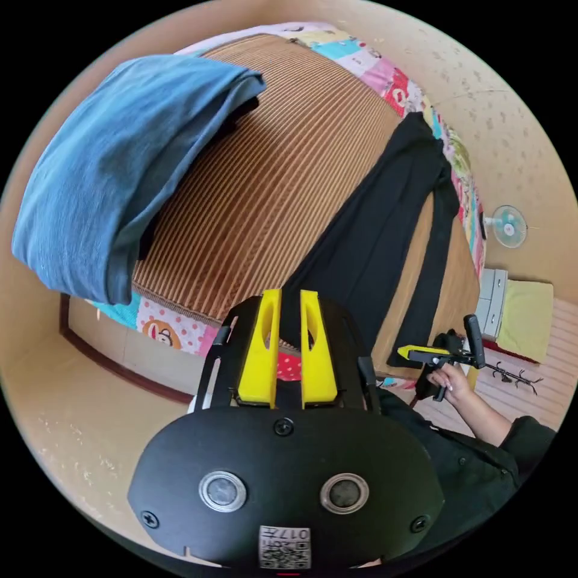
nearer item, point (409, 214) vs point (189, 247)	Point (189, 247).
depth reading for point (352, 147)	329 millimeters.
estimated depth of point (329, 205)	336 millimeters.
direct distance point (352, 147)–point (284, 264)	372 millimeters.
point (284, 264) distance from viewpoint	322 millimeters.
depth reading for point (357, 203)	349 millimeters.
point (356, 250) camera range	369 millimeters.
